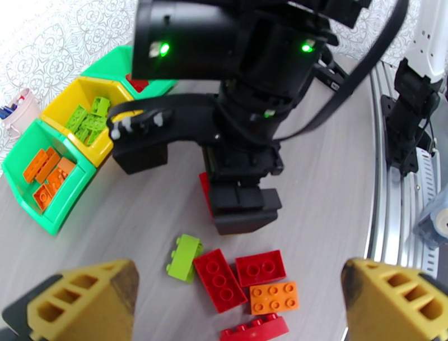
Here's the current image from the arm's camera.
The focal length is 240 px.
**Suppose the orange lego at column 276, row 297 got nudged directly away from the light green lego at column 181, row 269. Would it move to the left or right in the image?**
Right

**If something struck the orange brick at column 53, row 156 on its right as seen in the photo, would the orange brick at column 53, row 156 move toward the edge or the middle of the frame?**
The edge

**If the photo were a map with north at the top, would the orange brick at column 53, row 156 be south of the long red lego at column 223, row 288?**
No

**True or false: from the camera, it is false that the long red lego at column 223, row 288 is right of the orange brick at column 53, row 156?**
False

